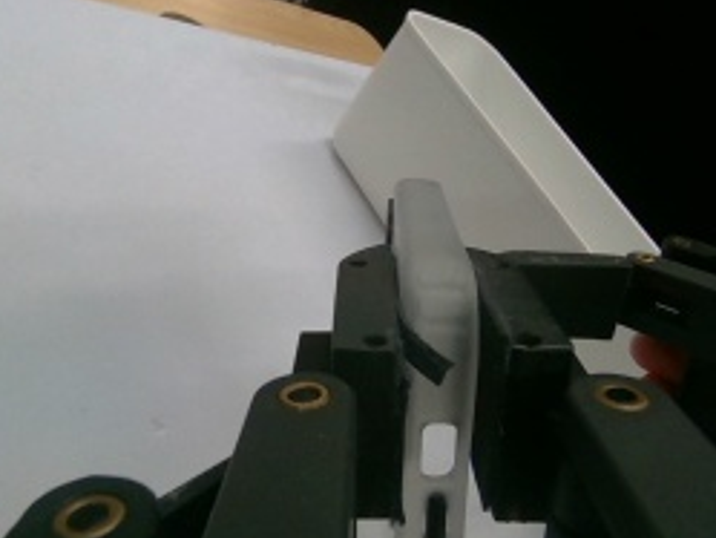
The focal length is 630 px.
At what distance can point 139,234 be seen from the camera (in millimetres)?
269

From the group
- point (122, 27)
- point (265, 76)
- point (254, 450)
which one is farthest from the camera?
point (265, 76)

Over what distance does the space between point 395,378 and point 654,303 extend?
0.120 meters

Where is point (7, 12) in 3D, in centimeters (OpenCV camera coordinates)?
(-17.0, -12.4, 30.6)

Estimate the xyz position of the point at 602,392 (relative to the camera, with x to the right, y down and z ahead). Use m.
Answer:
(0.029, 0.015, 0.072)

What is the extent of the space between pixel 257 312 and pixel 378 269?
18.1 cm

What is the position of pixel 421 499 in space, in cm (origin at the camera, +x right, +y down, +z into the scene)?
(1.0, 3.5, 9.3)

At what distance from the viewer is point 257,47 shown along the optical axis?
43.7cm

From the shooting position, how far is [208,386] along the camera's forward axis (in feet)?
0.788

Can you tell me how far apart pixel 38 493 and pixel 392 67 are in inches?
11.35

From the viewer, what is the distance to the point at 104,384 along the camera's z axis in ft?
0.708

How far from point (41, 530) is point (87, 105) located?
0.934 feet

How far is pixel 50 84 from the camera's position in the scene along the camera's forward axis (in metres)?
0.294

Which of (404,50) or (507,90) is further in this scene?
(507,90)

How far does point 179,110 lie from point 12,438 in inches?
8.08

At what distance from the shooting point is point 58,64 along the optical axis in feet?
1.003

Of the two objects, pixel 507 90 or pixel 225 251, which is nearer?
pixel 225 251

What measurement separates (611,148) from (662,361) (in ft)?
3.398

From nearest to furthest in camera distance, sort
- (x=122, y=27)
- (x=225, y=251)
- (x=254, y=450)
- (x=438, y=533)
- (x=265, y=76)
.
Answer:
(x=254, y=450), (x=438, y=533), (x=225, y=251), (x=122, y=27), (x=265, y=76)

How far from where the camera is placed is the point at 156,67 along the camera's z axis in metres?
0.351

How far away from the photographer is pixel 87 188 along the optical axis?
268 millimetres

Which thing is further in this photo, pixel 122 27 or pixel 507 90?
pixel 507 90

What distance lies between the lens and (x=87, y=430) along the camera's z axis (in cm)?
20.2
